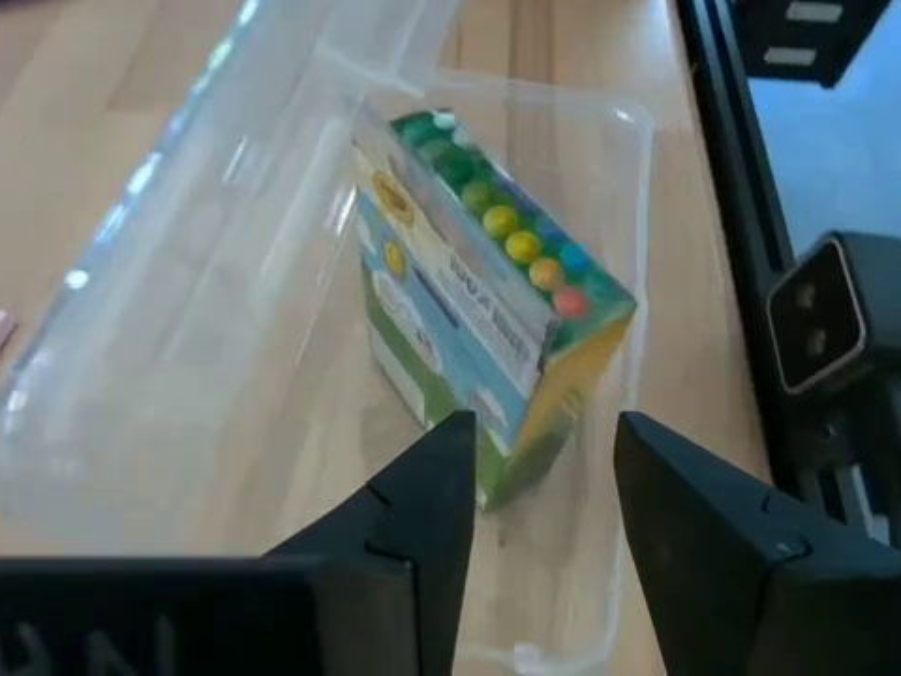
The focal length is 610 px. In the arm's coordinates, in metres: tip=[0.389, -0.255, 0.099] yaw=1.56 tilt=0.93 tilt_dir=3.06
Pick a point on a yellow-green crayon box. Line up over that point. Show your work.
Yellow-green crayon box: at (498, 308)
Going straight down, the gripper lands at: (494, 574)
Gap right in the picture: about -0.008 m
Gap up in the picture: about 0.033 m
Picture right, in the arm's axes = (cos(yaw), sin(yaw)) = (cos(1.56), sin(1.56)) = (0.011, 1.000)
Picture up, in the arm's axes = (-sin(yaw), cos(yaw)) = (-1.000, 0.011)
Move = gap right * picture right + gap up * picture up = -0.008 * (0.011, 1.000) + 0.033 * (-1.000, 0.011) = (-0.033, -0.008) m
Goal = tip + move = (0.389, -0.255) + (-0.033, -0.008) = (0.356, -0.263) m
Length of the move = sqrt((-0.033)^2 + (-0.008)^2) = 0.034 m
Lined up to begin with (within 0.02 m)? 0.034 >= 0.02, so no
